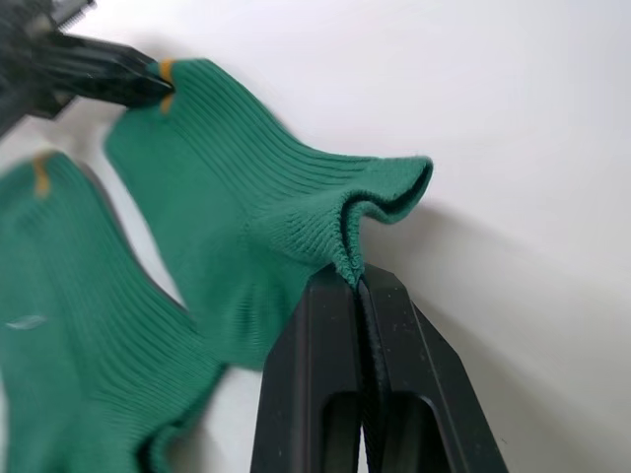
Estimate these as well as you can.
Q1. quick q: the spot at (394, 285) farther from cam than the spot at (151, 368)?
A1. no

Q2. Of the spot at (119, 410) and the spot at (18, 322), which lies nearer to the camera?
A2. the spot at (119, 410)

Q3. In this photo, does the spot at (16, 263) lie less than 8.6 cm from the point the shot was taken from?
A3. no

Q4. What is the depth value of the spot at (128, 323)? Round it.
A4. 16 cm

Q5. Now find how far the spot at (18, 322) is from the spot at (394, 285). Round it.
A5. 19 cm

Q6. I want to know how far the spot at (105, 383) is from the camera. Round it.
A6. 15 cm

